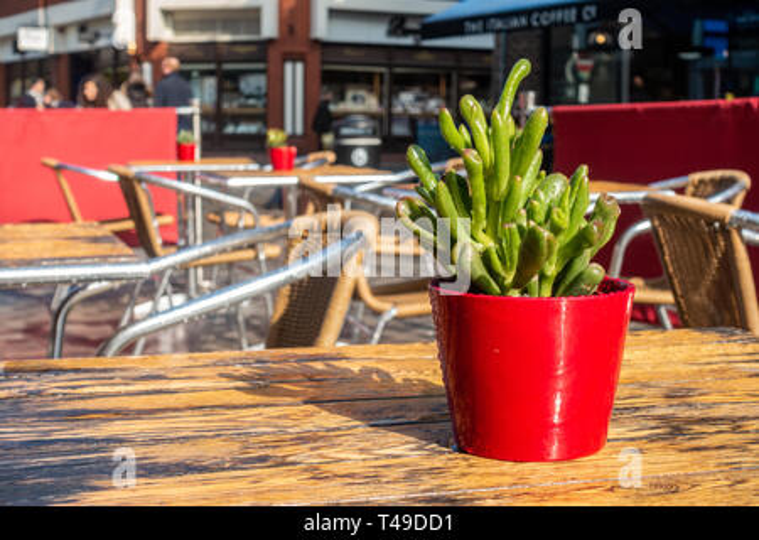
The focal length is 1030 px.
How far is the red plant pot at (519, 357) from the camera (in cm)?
88.9
